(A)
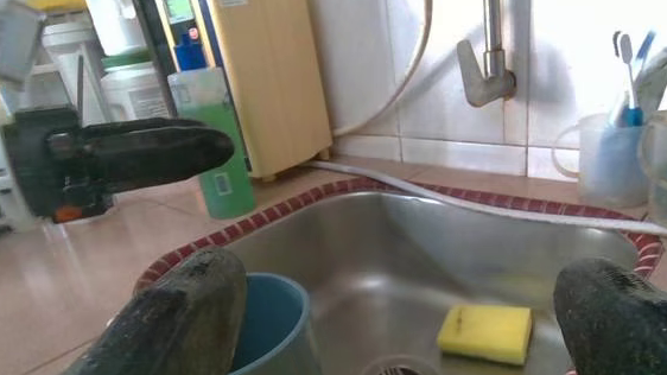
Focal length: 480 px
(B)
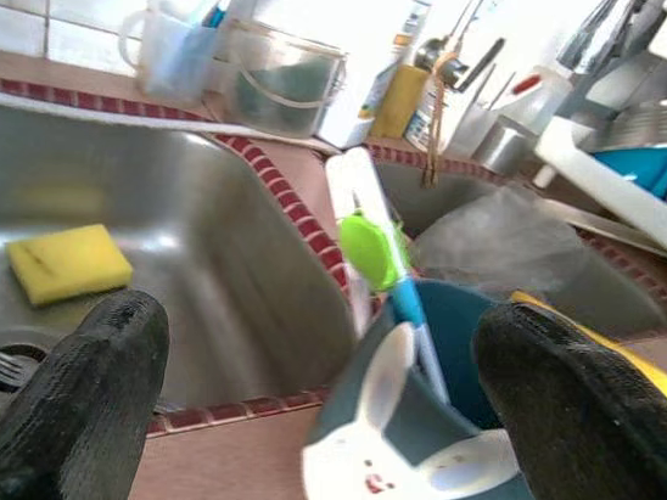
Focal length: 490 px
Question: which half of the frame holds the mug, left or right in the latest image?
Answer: Left.

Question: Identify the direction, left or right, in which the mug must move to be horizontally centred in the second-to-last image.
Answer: Left.

